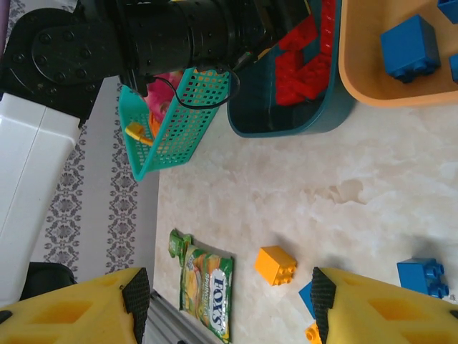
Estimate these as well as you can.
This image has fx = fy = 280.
Operator: Is the yellow brick at <275, 265>'s pixel column index in the image lower than the snack packet at <205, 289>'s?
1. yes 2. no
Robot: 2
Operator: If detections are sorted by top-left-origin y in descending order, which comes first, the studded blue brick at <409, 44> or the yellow brick at <275, 265>?
1. the yellow brick 2. the studded blue brick
Robot: 1
Operator: If the studded blue brick at <409, 44> and the yellow brick at <275, 265> were both pushed rightward across the camera's view, which of the yellow brick at <275, 265> or the studded blue brick at <409, 44> would be in the lead?
1. the studded blue brick 2. the yellow brick
Robot: 1
Operator: If the camera rolled a half turn around its lens axis, which side of the image would the studded blue brick at <409, 44> be on, right or left?
1. right 2. left
Robot: 2
